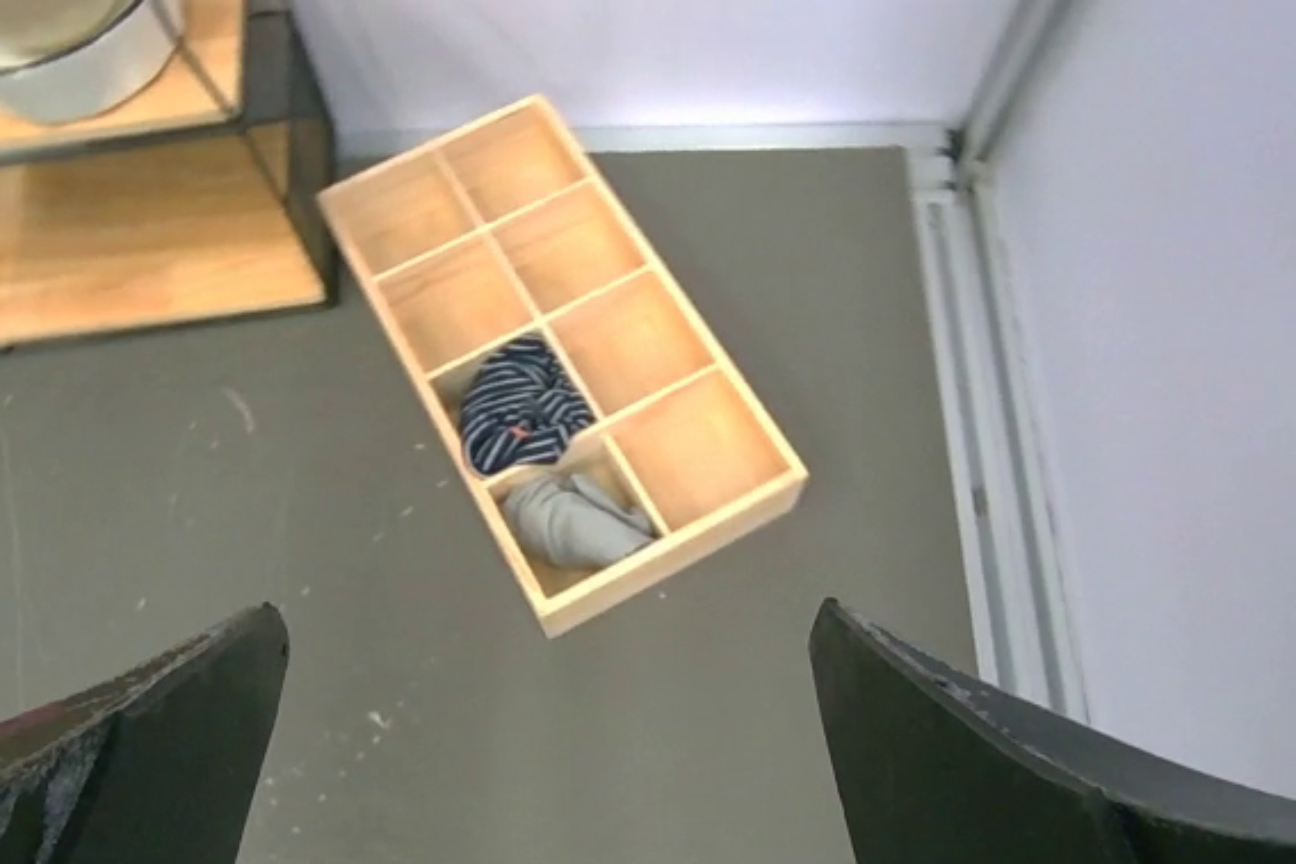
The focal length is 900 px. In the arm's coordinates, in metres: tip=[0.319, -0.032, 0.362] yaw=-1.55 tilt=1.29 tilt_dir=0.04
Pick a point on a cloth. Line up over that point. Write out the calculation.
Cloth: at (562, 516)
Where the gripper would land: (594, 808)
Gap right in the picture ≈ -0.014 m
Gap up in the picture ≈ 0.143 m
Picture right, in the arm's axes = (cos(yaw), sin(yaw)) = (cos(-1.55), sin(-1.55)) = (0.021, -1.000)
Picture up, in the arm's axes = (-sin(yaw), cos(yaw)) = (1.000, 0.021)
Move = gap right × picture right + gap up × picture up = -0.014 × (0.021, -1.000) + 0.143 × (1.000, 0.021) = (0.143, 0.017) m
Target = tip + move = (0.319, -0.032) + (0.143, 0.017) = (0.462, -0.015) m
Distance to move = √(0.143² + 0.017²) = 0.144 m
Lined up already (within 0.02 m)? 0.144 ≥ 0.02, so no
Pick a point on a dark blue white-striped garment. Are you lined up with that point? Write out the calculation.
Dark blue white-striped garment: at (521, 413)
Where the gripper would land: (594, 808)
Gap right in the picture ≈ -0.037 m
Gap up in the picture ≈ 0.202 m
Picture right, in the arm's axes = (cos(yaw), sin(yaw)) = (cos(-1.55), sin(-1.55)) = (0.021, -1.000)
Picture up, in the arm's axes = (-sin(yaw), cos(yaw)) = (1.000, 0.021)
Move = gap right × picture right + gap up × picture up = -0.037 × (0.021, -1.000) + 0.202 × (1.000, 0.021) = (0.201, 0.041) m
Target = tip + move = (0.319, -0.032) + (0.201, 0.041) = (0.520, 0.009) m
Distance to move = √(0.201² + 0.041²) = 0.205 m
Lined up (within 0.02 m)? 0.205 ≥ 0.02, so no
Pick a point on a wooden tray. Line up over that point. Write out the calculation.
Wooden tray: at (487, 235)
Where the gripper would land: (594, 808)
Gap right in the picture ≈ -0.060 m
Gap up in the picture ≈ 0.324 m
Picture right, in the arm's axes = (cos(yaw), sin(yaw)) = (cos(-1.55), sin(-1.55)) = (0.021, -1.000)
Picture up, in the arm's axes = (-sin(yaw), cos(yaw)) = (1.000, 0.021)
Move = gap right × picture right + gap up × picture up = -0.060 × (0.021, -1.000) + 0.324 × (1.000, 0.021) = (0.323, 0.067) m
Target = tip + move = (0.319, -0.032) + (0.323, 0.067) = (0.642, 0.035) m
Distance to move = √(0.323² + 0.067²) = 0.330 m
Lined up already (within 0.02 m)? 0.330 ≥ 0.02, so no
